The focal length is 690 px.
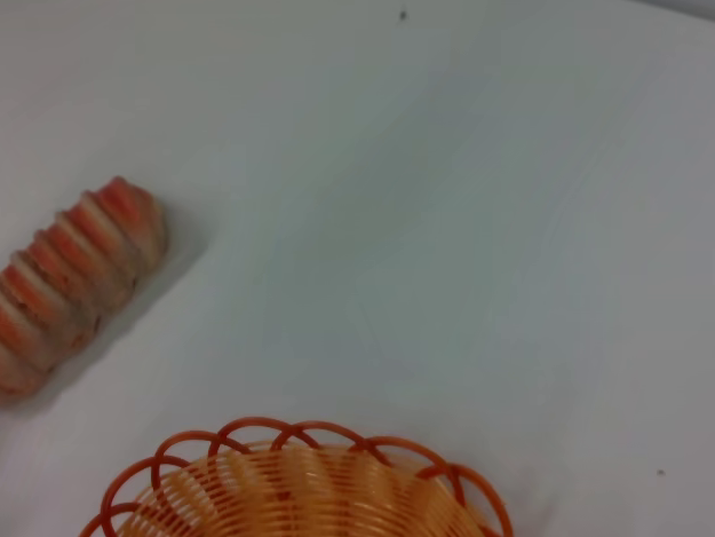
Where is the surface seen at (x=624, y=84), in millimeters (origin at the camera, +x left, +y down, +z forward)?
(-138, -96, 362)

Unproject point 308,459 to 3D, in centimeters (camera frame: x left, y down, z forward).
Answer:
(2.0, 7.8, 28.5)

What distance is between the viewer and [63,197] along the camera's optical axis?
439 millimetres

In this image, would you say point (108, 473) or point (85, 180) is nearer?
point (108, 473)

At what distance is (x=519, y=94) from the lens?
0.38 metres

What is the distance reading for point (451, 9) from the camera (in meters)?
0.42

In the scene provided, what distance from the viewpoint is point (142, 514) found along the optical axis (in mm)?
289

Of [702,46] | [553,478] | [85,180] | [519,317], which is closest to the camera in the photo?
[553,478]

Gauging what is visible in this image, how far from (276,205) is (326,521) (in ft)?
0.58

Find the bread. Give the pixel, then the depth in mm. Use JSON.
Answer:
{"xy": [68, 285], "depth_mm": 360}

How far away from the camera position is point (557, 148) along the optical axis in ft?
1.16

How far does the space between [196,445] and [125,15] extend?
0.34m

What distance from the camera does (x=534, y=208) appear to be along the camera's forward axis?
341 millimetres

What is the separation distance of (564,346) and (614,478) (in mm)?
58

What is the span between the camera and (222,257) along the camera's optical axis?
15.02 inches

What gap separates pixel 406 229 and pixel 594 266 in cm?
9.4

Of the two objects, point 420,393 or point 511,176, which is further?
point 511,176

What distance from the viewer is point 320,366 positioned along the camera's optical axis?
0.33m
